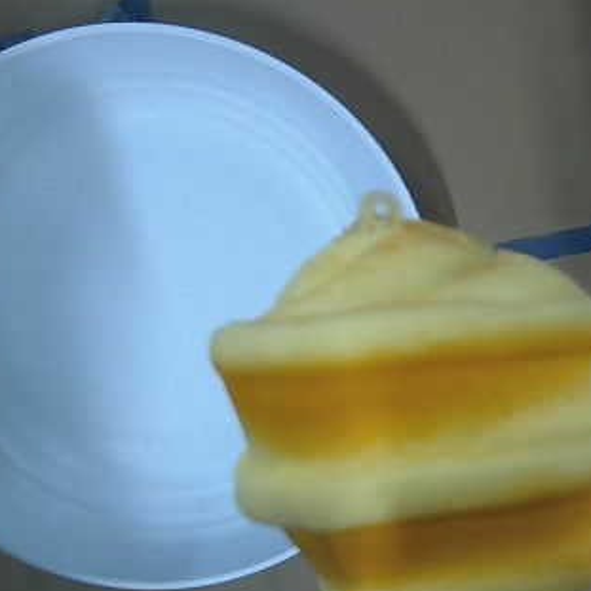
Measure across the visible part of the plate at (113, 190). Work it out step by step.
Real size ≈ 20.2 cm
Edge pixels: (15, 556), (200, 31)
Size in pixels = √((200 - 15)² + (556 - 31)²) = 557 px
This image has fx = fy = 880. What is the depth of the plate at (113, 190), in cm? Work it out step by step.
Depth = focal length × real size / size in pixels = 880 × 20.2 / 557 = 31.9 cm
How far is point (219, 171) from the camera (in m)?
0.319
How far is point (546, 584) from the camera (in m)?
0.107
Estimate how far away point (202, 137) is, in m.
0.315
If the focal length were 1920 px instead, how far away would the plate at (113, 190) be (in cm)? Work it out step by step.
Depth = focal length × real size / size in pixels = 1920 × 20.2 / 557 = 69.6 cm
